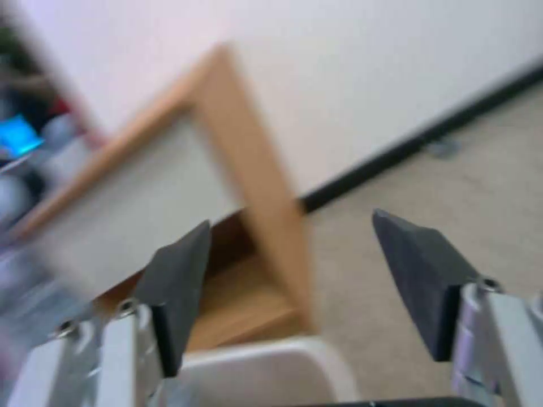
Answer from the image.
Which object, the surface at <246, 180> or the surface at <132, 85>, has more distance to the camera?

the surface at <132, 85>

Does the gap between the lens and the surface at <430, 198> exceed 300 mm? Return a boolean.

true

Is the surface at <367, 311> more than 1000 mm from where the picture was taken? Return a boolean.

false

Does the gap between the lens and the surface at <336, 331> exceed 300 mm? Return a boolean.

true

